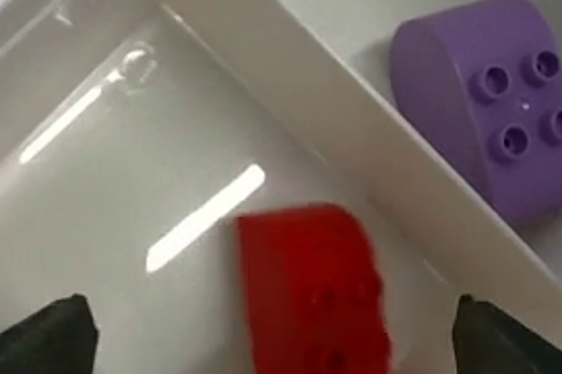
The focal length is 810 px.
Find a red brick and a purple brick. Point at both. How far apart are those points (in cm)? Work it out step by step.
Red brick: at (317, 321), depth ≈ 20.9 cm
Purple brick: at (517, 108), depth ≈ 21.0 cm
Difference across the image ≈ 7.6 cm
Depth difference = 21.0 − 20.9 = 0.1 cm
Straight-line distance = √(difference across the image² + depth difference²) = √(7.6² + 0.1²) = 7.6 cm
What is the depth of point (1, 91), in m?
0.168
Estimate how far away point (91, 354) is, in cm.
15.5
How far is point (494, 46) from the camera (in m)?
0.209
